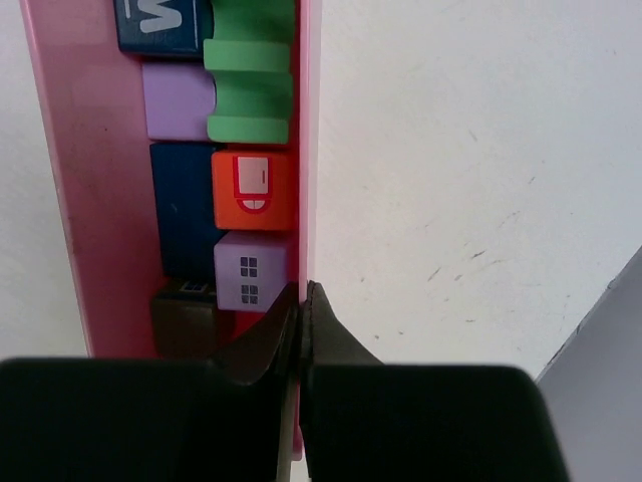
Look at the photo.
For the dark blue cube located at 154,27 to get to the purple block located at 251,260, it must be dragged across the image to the right.
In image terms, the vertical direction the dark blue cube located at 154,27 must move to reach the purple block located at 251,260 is down.
